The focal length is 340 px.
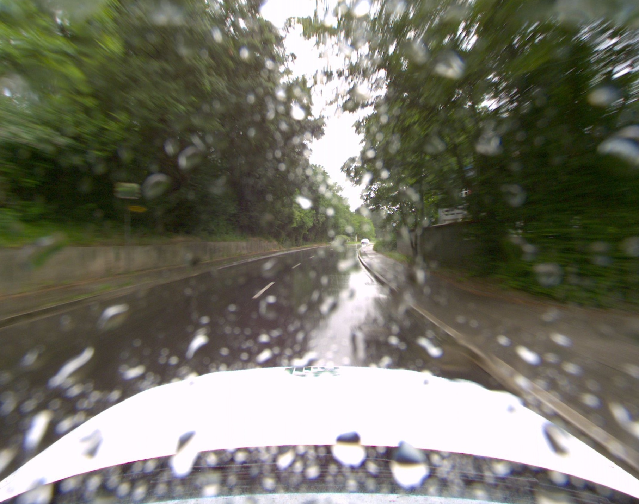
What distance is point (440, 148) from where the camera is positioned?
10.1m

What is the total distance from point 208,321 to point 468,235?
792 centimetres

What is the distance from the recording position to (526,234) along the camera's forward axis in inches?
323

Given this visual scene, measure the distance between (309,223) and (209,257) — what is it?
34181mm

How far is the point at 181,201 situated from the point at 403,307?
15248mm

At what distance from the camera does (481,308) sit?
6988 mm

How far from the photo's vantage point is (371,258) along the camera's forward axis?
22.7m

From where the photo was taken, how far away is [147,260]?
1437 cm

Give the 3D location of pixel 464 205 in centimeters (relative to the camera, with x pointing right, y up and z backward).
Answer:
(480, 155, -1149)

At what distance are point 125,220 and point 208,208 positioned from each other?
4.21 m

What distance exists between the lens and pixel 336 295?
30.3ft

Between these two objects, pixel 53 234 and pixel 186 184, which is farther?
pixel 186 184

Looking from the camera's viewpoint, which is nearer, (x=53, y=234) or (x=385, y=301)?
(x=385, y=301)

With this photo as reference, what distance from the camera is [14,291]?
8107 millimetres

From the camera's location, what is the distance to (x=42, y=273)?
898cm

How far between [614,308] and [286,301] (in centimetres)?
691

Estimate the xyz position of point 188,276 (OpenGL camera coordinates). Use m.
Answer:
(-5.29, -0.95, -13.61)

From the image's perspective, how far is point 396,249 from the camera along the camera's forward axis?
29.1 m

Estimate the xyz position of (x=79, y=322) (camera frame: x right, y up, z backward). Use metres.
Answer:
(-7.34, -2.11, -10.26)

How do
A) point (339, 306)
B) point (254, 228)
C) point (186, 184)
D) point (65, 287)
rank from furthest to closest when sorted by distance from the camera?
point (254, 228), point (186, 184), point (65, 287), point (339, 306)

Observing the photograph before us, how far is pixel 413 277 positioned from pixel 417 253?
5.97 metres

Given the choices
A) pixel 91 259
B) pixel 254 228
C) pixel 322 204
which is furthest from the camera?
pixel 322 204

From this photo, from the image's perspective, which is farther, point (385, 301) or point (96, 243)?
point (96, 243)
